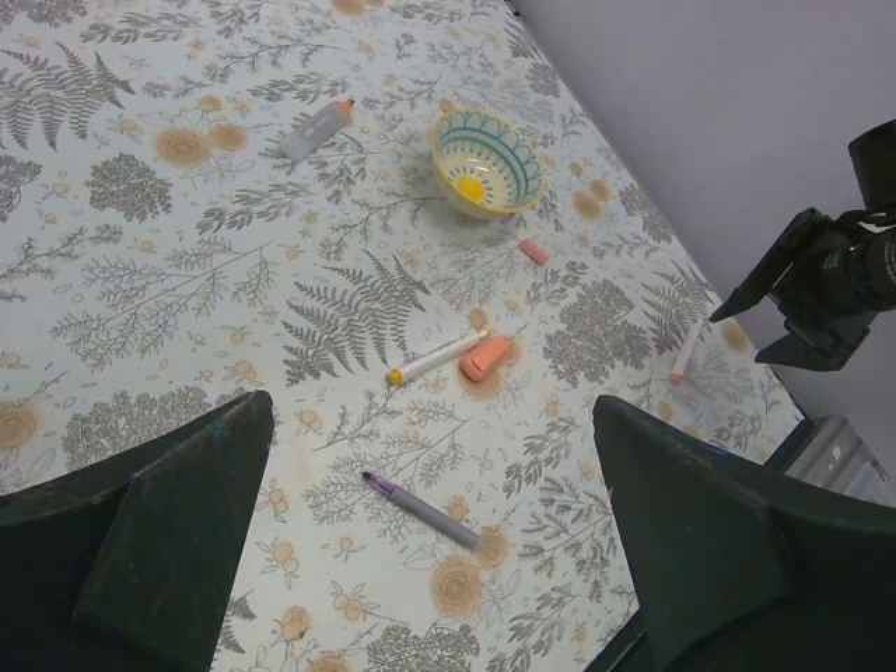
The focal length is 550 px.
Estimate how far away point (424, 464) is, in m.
0.43
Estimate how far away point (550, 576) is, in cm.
43.2
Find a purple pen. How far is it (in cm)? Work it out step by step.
Position in the image: (399, 496)
Edges: (362, 473), (478, 545)
Size in the image = √((478 − 362)² + (545 − 473)²) = 137 px
Actual size ≈ 10.3 cm
Depth = focal length × actual size ÷ size in the image = 550 × 10.3 ÷ 137 = 41.4 cm
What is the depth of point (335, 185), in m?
0.50
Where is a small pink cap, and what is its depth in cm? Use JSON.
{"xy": [536, 252], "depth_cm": 56.4}
